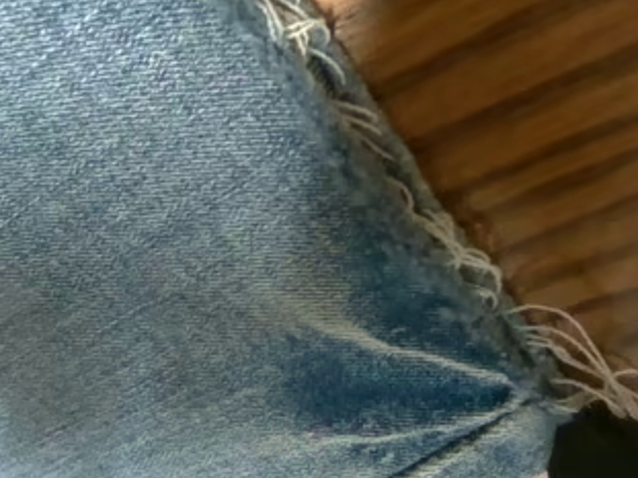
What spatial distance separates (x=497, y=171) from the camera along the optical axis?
0.271ft

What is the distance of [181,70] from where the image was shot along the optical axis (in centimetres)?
7.8

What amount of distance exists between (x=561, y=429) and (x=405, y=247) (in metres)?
0.037

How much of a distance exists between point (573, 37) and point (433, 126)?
0.017 m

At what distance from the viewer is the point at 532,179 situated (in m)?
0.083

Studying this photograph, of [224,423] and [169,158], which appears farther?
[224,423]

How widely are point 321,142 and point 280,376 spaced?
38 mm

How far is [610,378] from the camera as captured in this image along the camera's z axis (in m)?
0.097

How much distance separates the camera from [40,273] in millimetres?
95

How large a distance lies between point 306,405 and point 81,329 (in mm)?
36

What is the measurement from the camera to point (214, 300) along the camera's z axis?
95 mm

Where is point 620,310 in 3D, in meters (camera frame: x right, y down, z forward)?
(0.039, 0.009, 0.092)

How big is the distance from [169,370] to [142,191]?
3.1 centimetres

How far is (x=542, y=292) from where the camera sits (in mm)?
91

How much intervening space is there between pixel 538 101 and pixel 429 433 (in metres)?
0.053

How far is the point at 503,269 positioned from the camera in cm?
8.9

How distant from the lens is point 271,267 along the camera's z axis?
92 mm

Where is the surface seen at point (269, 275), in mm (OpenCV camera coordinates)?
(-7, 5, 92)

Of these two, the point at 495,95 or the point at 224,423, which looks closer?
the point at 495,95

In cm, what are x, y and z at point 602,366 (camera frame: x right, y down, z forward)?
(3.8, 1.7, 9.6)
